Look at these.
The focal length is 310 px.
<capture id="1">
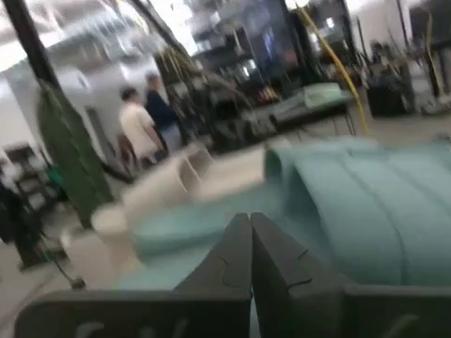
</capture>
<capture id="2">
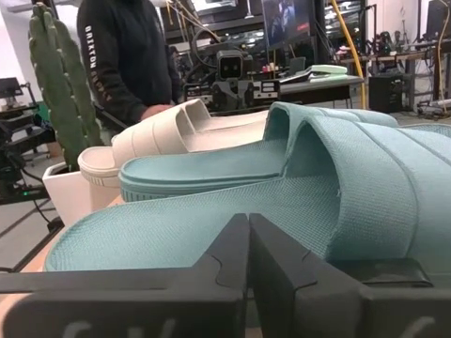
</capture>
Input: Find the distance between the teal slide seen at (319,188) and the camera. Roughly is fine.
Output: Around 169 millimeters.
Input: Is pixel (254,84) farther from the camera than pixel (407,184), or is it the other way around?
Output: Pixel (254,84).
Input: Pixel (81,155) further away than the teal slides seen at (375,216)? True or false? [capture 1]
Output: True.
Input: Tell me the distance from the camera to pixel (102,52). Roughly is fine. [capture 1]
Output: Around 4703 millimeters.
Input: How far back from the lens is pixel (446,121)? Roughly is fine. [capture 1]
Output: Around 3552 millimeters.
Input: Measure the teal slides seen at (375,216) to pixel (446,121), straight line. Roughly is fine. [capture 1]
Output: Around 4300 millimeters.
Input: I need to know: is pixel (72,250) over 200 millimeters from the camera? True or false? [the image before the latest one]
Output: True.
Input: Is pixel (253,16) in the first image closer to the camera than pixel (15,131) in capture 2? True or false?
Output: False.
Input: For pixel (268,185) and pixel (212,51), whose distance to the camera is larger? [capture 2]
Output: Pixel (212,51).
